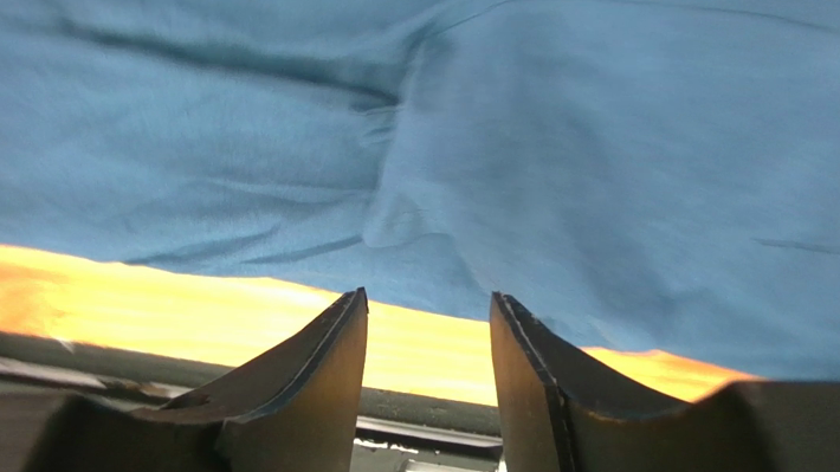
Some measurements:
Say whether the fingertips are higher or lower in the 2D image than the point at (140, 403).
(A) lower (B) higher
(B) higher
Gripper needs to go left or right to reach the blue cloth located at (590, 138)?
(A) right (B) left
(A) right
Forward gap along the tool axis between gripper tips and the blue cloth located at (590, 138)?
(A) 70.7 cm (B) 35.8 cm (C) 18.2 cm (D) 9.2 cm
(D) 9.2 cm
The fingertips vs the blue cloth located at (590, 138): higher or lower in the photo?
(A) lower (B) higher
(A) lower
